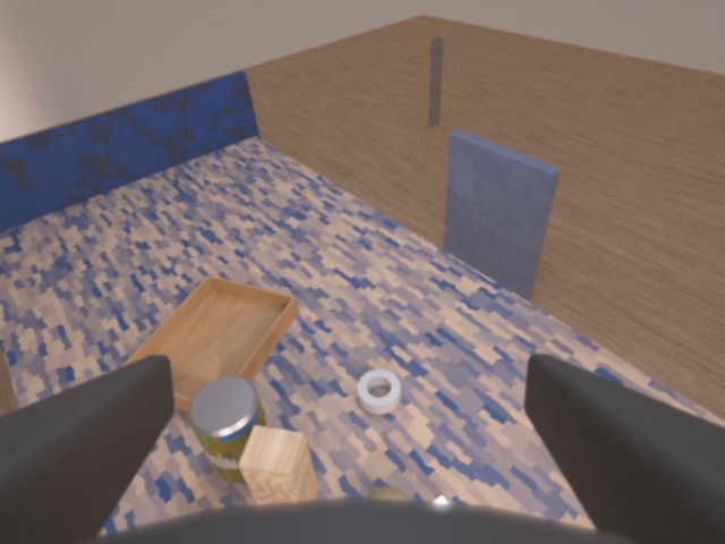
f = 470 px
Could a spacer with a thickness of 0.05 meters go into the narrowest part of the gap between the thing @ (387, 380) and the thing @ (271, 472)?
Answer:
Yep
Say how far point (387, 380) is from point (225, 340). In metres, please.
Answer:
About 0.26 meters
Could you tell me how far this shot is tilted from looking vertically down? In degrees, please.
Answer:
About 49 deg
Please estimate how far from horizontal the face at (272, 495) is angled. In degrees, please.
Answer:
About 90 deg
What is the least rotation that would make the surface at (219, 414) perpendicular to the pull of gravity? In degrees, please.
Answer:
About 0 deg
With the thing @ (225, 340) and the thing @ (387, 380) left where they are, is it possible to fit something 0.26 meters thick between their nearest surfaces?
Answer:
Nope
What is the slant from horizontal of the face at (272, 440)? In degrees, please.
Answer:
About 0 deg
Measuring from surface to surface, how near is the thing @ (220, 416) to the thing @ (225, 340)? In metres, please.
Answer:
About 0.02 meters
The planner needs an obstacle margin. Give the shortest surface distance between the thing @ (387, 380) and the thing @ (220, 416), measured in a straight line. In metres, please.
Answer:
About 0.11 meters
